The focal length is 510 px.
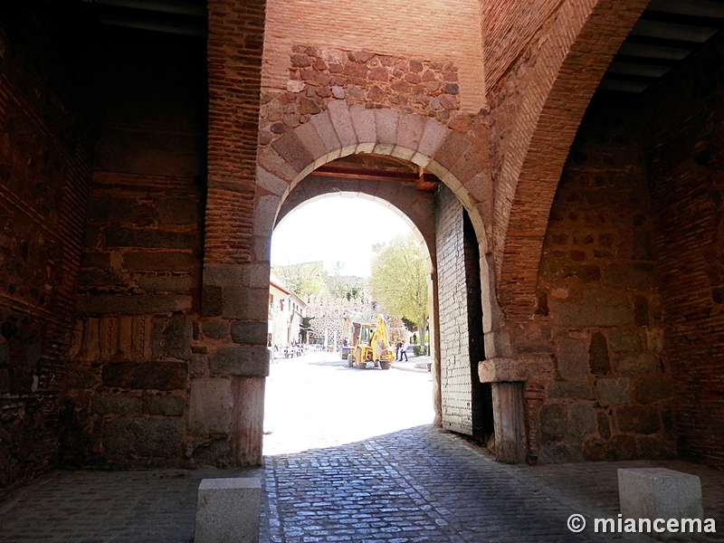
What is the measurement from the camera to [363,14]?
5.25 m

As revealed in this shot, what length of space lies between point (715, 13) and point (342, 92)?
3.24 meters

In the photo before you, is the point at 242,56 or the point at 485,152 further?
the point at 485,152

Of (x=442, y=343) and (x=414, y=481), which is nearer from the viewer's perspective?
(x=414, y=481)

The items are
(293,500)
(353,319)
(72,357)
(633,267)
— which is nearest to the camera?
(293,500)

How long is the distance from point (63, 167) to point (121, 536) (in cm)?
286

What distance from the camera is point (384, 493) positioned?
3.60m

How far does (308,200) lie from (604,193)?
370 cm

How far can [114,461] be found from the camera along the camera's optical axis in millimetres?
4188

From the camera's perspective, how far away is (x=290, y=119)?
4.85 m

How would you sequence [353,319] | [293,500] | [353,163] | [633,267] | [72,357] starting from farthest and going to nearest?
[353,319], [353,163], [633,267], [72,357], [293,500]

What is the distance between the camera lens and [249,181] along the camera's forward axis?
4.45 m

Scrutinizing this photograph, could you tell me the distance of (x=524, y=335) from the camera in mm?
4852

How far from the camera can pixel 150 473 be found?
158 inches

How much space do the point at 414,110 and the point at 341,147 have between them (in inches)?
33.8

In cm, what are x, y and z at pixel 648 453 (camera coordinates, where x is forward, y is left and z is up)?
(481, -272, -173)

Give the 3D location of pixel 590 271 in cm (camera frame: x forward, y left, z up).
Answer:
(513, -231, 0)

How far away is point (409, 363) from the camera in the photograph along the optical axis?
23.0 metres

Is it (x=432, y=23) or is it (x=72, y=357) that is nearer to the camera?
(x=72, y=357)

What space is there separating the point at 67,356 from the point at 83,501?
146 cm

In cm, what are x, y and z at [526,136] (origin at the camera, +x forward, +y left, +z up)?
(456, -148, 122)

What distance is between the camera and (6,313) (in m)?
3.27

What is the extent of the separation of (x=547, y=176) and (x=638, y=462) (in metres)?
2.78
